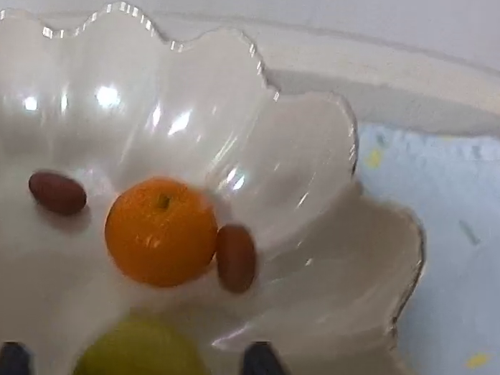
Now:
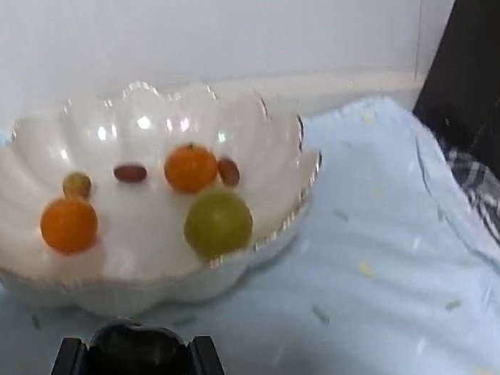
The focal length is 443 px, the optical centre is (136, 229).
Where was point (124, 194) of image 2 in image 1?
[37, 233]
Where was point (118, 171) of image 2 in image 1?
[37, 184]
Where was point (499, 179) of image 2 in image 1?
out of view
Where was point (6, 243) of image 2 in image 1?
out of view
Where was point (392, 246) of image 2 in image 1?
out of view
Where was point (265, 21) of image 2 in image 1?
out of view
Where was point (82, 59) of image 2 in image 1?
out of view
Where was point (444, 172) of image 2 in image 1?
out of view
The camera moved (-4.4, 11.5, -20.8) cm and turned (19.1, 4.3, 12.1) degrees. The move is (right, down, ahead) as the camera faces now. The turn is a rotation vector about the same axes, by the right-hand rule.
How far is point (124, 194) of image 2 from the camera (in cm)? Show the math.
Same point in image 1: (37, 233)
Lens distortion: small
With the camera's turn undone = (37, 233) rotated by (-19.1, -4.3, -12.1) degrees = (13, 415)
Shift in y = 415 - 194 = 221 px
Pixels from centre = 415 - 229 = 186 px
Depth = (focal length * move down - pixels from centre * move ahead) / shift = (443 * 11.5 - 186 * (-20.8)) / 221 = (5094.5 - (-3868.8)) / 221 = 8963.3 / 221 = 40.6 cm
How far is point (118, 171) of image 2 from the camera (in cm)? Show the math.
Same point in image 1: (37, 184)
Lens distortion: small
With the camera's turn undone = (37, 184) rotated by (-19.1, -4.3, -12.1) degrees = (6, 360)
Shift in y = 360 - 171 = 189 px
Pixels from centre = 360 - 229 = 131 px
Depth = (focal length * move down - pixels from centre * move ahead) / shift = (443 * 11.5 - 131 * (-20.8)) / 189 = (5094.5 - (-2724.8)) / 189 = 7819.3 / 189 = 41.4 cm
